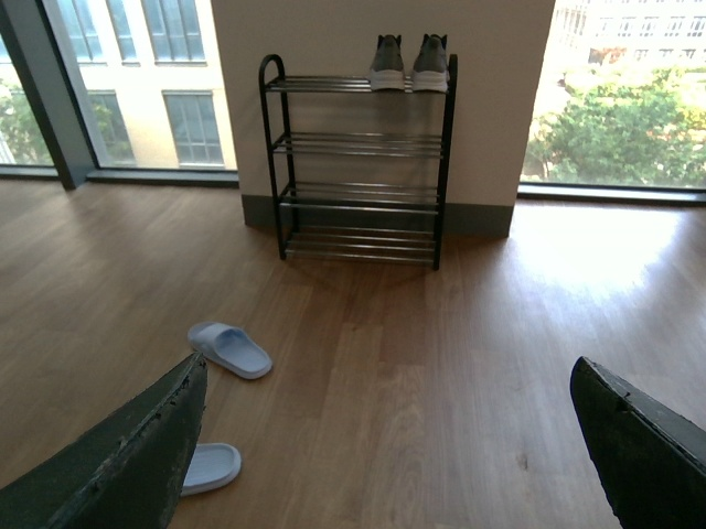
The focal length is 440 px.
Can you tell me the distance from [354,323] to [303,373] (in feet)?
0.632

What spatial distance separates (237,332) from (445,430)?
49.1 cm

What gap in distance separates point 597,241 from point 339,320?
36.17 inches

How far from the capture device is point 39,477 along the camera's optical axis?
0.206ft

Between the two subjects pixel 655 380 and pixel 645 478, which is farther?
pixel 655 380

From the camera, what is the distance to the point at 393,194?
142.7 cm

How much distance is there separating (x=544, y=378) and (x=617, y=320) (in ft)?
1.046

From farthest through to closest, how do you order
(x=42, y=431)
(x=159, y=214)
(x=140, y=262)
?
(x=159, y=214)
(x=140, y=262)
(x=42, y=431)

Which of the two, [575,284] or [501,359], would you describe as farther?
[575,284]

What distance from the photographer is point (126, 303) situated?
1127 mm

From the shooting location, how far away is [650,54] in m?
1.485

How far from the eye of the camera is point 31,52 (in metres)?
1.619

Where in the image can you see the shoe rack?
[357,146]

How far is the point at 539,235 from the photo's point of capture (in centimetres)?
145.3

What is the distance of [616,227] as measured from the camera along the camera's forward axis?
1499mm

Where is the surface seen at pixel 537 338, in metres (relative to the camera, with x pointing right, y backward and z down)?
(0.425, -1.009, 0.160)

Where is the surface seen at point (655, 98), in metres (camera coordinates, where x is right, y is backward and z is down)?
(1.079, -1.551, -0.611)

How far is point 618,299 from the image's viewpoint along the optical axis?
3.747 feet
